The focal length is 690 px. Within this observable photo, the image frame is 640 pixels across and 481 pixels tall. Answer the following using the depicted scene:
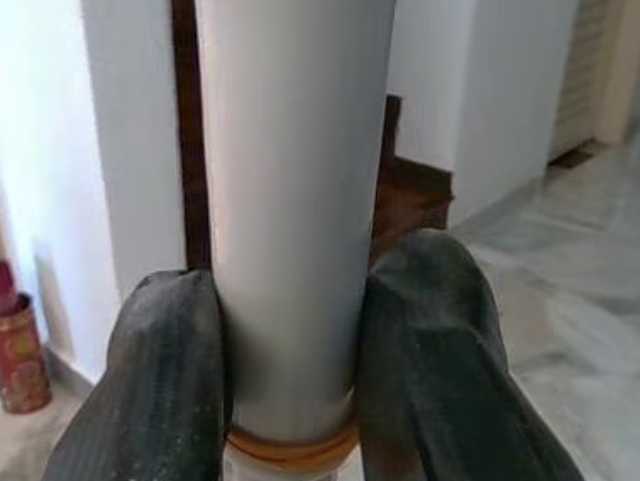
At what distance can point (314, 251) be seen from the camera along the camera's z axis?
3.24 inches

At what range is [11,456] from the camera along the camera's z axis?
1.151 meters

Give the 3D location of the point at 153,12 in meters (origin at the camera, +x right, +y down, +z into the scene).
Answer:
(-0.232, -0.317, 0.948)

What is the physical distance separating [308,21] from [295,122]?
1.0 centimetres

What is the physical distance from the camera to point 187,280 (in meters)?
0.087

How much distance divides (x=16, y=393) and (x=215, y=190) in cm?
130.1

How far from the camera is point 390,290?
0.084 metres

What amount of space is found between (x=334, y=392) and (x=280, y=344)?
1.0 centimetres

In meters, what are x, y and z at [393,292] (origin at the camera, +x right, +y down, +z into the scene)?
(0.009, 0.006, 0.084)

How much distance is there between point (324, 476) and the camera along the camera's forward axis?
0.104m

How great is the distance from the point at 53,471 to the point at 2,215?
1.349 m

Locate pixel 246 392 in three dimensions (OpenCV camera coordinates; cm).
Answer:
(-1.0, 2.1, 9.4)

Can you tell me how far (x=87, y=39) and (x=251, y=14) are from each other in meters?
0.909

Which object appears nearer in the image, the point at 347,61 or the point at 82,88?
the point at 347,61

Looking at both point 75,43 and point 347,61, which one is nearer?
point 347,61

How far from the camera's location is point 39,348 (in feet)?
4.074

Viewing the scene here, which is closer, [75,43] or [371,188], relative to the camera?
[371,188]

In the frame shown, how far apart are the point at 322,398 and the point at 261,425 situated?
0.011 meters

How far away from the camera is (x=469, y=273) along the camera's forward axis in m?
0.091

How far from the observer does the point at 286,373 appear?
3.55 inches

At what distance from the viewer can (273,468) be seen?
0.101 metres
